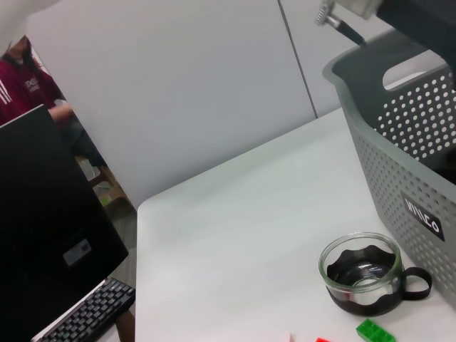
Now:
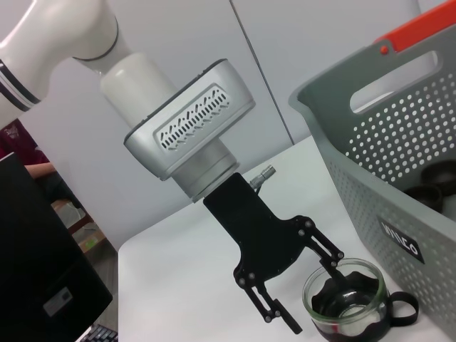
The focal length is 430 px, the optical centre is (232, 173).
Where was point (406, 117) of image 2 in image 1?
[437, 98]
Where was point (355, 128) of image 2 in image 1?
[385, 105]
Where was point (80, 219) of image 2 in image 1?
[95, 177]
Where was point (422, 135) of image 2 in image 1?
[450, 118]
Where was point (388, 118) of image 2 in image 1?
[419, 98]
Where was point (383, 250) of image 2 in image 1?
[403, 226]
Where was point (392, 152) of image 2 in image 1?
[419, 132]
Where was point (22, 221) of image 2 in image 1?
[48, 173]
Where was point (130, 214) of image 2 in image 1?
[151, 174]
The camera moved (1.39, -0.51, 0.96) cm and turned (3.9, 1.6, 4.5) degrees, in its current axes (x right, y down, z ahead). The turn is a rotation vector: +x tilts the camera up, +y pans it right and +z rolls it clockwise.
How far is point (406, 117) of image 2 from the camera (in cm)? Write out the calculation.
In image 1: (437, 98)
Lens distortion: small
Without the rotation = (437, 98) rotated by (-3.9, -1.6, -4.5) degrees = (415, 114)
Parallax in x = 415 - 406 = 9 px, too small to triangulate
Depth by eye: about 50.3 cm
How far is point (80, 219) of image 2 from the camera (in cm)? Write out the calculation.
In image 1: (95, 177)
Lens distortion: small
Without the rotation = (95, 177) rotated by (-3.9, -1.6, -4.5) degrees = (83, 218)
Parallax in x = 83 - 80 = 3 px, too small to triangulate
Depth by eye: about 249.2 cm
